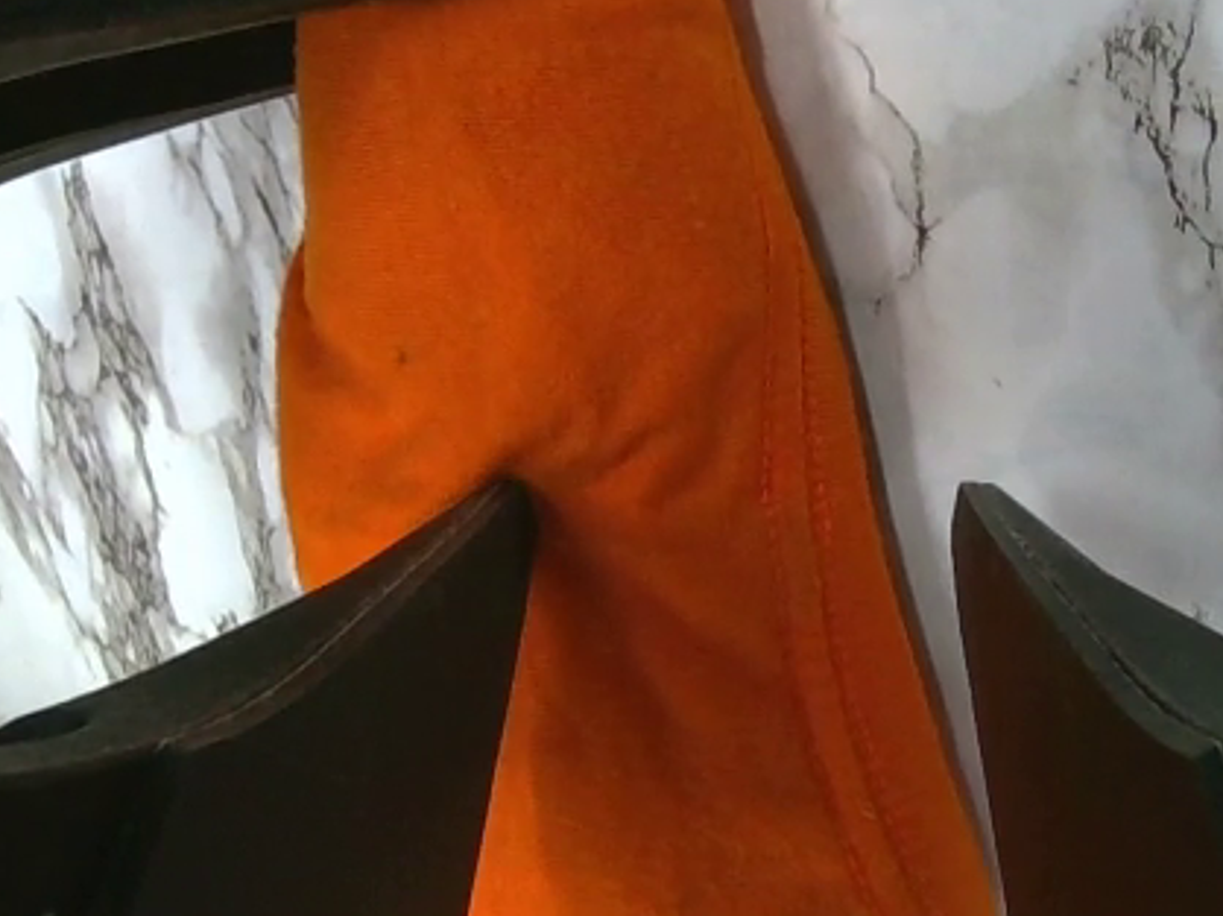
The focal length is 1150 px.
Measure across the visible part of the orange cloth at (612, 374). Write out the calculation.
Real size: about 7.8 cm
Edge pixels: (285, 462), (831, 317)
Size in pixels = sqrt((831 - 285)^2 + (462 - 317)^2) = 565 px
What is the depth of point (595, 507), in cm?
14.6
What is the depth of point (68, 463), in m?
0.32
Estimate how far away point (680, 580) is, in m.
0.15
